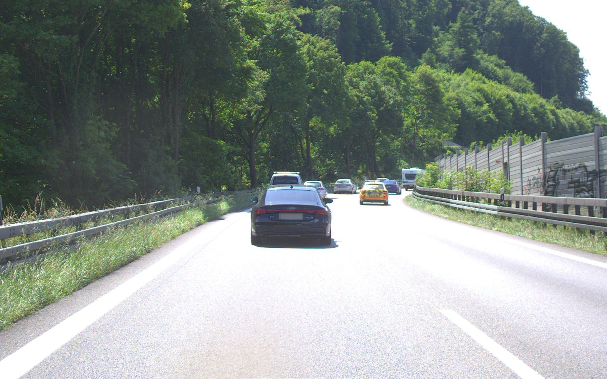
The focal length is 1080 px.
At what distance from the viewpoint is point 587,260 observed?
21.4m

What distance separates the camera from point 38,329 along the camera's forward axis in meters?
10.8

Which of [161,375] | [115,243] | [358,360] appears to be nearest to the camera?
[161,375]

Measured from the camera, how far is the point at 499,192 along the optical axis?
40541mm

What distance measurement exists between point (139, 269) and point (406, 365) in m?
10.0

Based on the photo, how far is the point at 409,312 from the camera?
41.0 ft

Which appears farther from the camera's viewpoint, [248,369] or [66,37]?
[66,37]

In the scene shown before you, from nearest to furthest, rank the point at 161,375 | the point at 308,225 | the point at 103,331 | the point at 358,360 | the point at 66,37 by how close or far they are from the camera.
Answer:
1. the point at 161,375
2. the point at 358,360
3. the point at 103,331
4. the point at 308,225
5. the point at 66,37

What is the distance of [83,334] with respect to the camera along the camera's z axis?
10.5 m

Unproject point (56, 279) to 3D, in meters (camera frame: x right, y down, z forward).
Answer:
(-3.03, 1.16, 13.36)

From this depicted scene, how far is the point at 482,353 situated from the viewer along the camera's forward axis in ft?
31.4

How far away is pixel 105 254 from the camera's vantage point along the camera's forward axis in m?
16.5

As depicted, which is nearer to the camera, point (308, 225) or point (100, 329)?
point (100, 329)

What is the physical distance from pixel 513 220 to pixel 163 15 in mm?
19579

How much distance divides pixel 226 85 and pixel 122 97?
43.4 ft

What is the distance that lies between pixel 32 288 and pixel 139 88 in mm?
55785

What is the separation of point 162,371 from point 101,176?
36319mm

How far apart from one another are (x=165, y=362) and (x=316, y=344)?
1.57 m

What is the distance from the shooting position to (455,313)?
40.6ft

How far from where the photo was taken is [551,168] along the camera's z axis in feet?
130

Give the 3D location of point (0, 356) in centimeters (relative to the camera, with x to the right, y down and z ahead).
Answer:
(-257, 145, 925)

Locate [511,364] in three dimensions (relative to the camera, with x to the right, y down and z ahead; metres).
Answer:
(1.73, 1.47, 8.94)

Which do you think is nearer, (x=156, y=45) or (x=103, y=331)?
(x=103, y=331)
